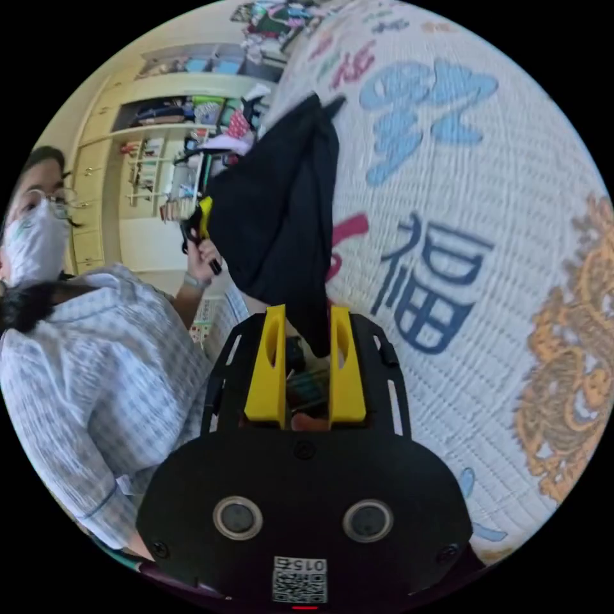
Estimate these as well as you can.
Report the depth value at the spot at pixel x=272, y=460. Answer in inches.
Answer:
1.6
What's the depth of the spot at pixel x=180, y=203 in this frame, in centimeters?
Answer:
159.9
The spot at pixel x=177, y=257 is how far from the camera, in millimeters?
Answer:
2249
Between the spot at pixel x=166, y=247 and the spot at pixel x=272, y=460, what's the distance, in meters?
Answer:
3.103
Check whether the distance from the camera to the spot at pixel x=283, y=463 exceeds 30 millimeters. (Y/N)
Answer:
Y
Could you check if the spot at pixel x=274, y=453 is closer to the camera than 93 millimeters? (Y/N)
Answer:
Y
